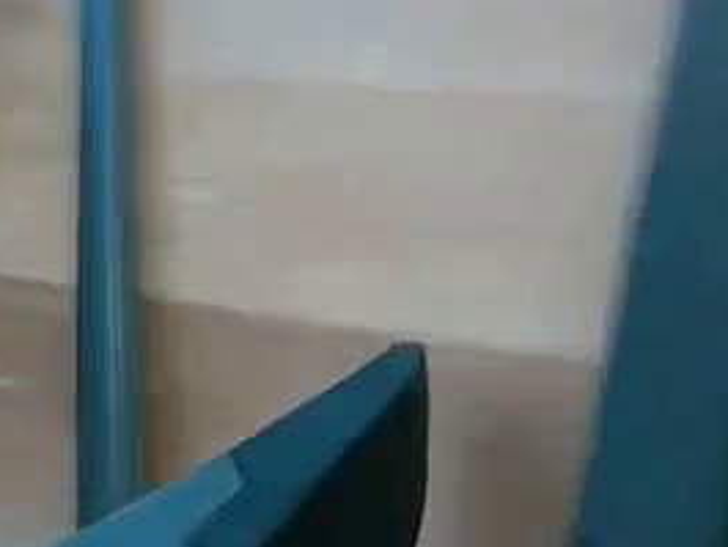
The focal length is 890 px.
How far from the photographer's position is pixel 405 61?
15.2 cm

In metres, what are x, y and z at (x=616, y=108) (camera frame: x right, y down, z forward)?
(0.038, -0.025, 0.130)

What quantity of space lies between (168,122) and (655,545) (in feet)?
0.368

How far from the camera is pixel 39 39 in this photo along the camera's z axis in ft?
0.634

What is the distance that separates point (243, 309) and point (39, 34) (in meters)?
0.087

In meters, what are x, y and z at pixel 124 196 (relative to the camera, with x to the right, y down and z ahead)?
(-0.039, -0.013, 0.162)

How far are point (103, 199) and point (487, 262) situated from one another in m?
0.069

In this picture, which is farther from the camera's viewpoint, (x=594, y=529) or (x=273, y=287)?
(x=273, y=287)

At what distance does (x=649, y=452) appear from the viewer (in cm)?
10.3

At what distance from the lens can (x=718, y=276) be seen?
107mm

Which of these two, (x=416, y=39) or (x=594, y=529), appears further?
(x=416, y=39)

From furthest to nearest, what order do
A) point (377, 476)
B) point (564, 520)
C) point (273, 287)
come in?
point (273, 287) → point (564, 520) → point (377, 476)

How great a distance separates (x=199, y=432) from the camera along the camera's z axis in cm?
13.7

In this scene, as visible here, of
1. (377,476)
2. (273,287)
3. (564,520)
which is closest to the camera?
(377,476)

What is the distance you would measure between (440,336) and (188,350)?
0.133ft

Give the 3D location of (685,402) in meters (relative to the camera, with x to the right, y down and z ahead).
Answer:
(0.039, 0.016, 0.103)

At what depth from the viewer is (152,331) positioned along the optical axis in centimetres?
14.8

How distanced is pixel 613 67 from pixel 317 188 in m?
0.051

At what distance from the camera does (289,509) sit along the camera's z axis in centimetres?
6.8

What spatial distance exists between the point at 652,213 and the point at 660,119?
0.015 m

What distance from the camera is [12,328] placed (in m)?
0.160

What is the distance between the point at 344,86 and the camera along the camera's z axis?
155mm

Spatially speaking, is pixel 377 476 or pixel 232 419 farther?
pixel 232 419
